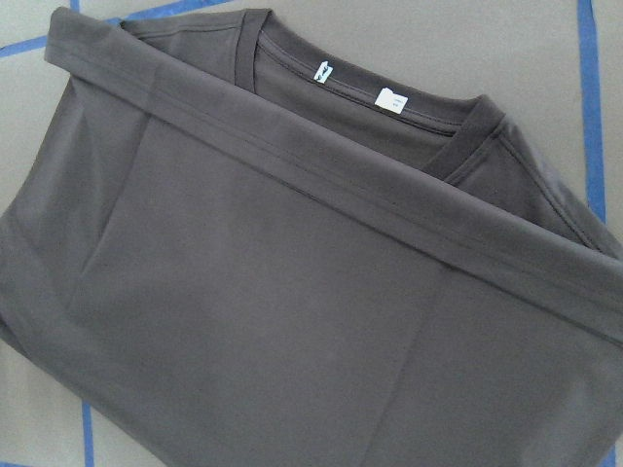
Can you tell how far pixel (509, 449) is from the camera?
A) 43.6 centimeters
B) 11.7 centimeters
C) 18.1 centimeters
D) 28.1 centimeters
D
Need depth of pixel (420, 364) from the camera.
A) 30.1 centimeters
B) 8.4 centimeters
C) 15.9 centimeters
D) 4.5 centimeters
A
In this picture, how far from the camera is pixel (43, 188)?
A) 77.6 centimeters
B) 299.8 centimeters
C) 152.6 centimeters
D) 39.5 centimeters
D
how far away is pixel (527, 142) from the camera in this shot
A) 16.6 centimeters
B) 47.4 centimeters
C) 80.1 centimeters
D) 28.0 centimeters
D
